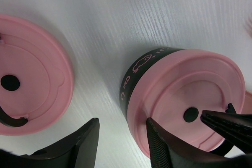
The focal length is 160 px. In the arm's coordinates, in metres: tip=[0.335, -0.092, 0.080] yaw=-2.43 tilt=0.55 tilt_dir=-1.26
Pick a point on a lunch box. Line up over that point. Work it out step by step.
Lunch box: at (139, 73)
Spot straight below the gripper: (108, 97)
Error right in the image ≈ 0.025 m
Error up in the image ≈ 0.039 m
Image right, in the arm's axes = (cos(yaw), sin(yaw)) = (cos(-2.43), sin(-2.43)) = (-0.757, -0.653)
Image up, in the arm's axes = (-sin(yaw), cos(yaw)) = (0.653, -0.757)
Move = error right × image right + error up × image up = 0.025 × (-0.757, -0.653) + 0.039 × (0.653, -0.757) = (0.007, -0.046) m
Target = tip + move = (0.335, -0.092) + (0.007, -0.046) = (0.342, -0.138) m
Distance to move = √(0.007² + (-0.046)²) = 0.047 m
Already lined up (within 0.02 m)? 0.047 ≥ 0.02, so no
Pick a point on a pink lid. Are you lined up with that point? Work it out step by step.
Pink lid: at (185, 90)
Spot straight below the gripper: (108, 97)
Error right in the image ≈ 0.057 m
Error up in the image ≈ 0.028 m
Image right, in the arm's axes = (cos(yaw), sin(yaw)) = (cos(-2.43), sin(-2.43)) = (-0.757, -0.653)
Image up, in the arm's axes = (-sin(yaw), cos(yaw)) = (0.653, -0.757)
Move = error right × image right + error up × image up = 0.057 × (-0.757, -0.653) + 0.028 × (0.653, -0.757) = (-0.025, -0.058) m
Target = tip + move = (0.335, -0.092) + (-0.025, -0.058) = (0.310, -0.150) m
Distance to move = √((-0.025)² + (-0.058)²) = 0.063 m
Lined up (within 0.02 m)? 0.063 ≥ 0.02, so no
